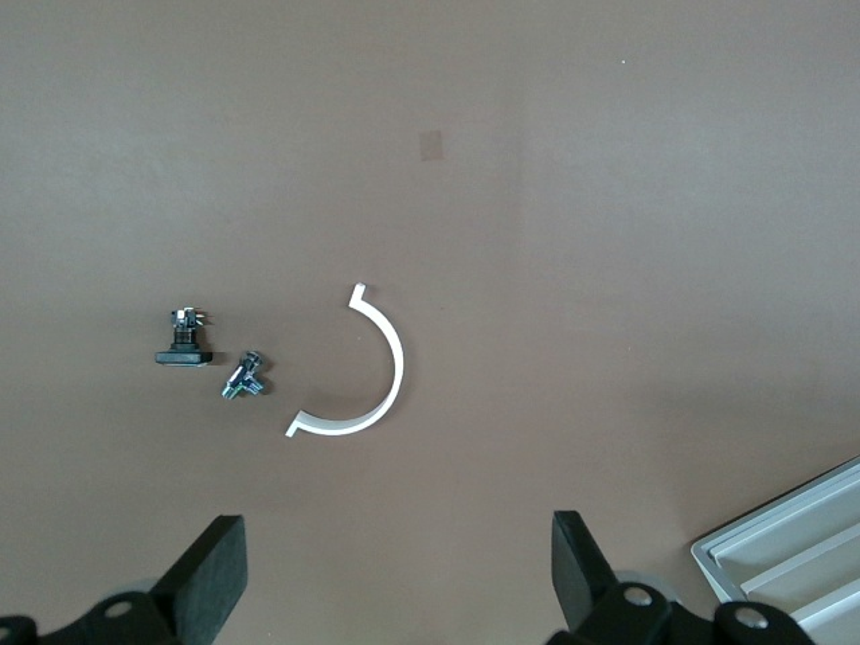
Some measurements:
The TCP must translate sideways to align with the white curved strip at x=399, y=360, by 2.9 centimetres to the left.
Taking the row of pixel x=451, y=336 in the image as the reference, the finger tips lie below it.
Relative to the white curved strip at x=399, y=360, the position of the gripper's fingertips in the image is lower.
